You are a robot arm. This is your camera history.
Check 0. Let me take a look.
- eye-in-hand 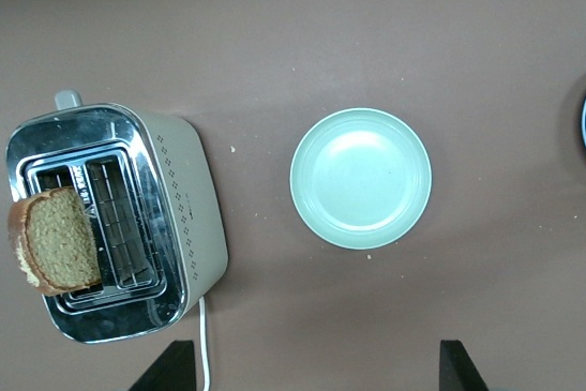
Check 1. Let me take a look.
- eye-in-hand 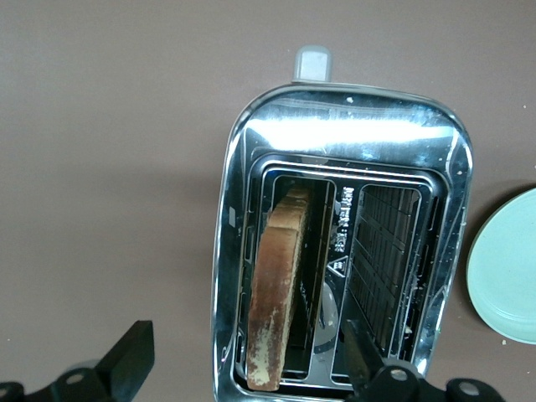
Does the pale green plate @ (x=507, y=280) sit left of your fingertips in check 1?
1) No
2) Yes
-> 1) No
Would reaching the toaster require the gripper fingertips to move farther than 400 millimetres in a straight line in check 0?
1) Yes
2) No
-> 2) No
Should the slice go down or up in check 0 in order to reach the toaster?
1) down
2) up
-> 2) up
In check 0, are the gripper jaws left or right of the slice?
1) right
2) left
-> 1) right
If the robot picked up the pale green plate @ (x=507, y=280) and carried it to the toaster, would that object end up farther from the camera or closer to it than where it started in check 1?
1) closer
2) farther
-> 1) closer
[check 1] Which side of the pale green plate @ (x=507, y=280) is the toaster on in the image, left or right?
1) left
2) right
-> 1) left
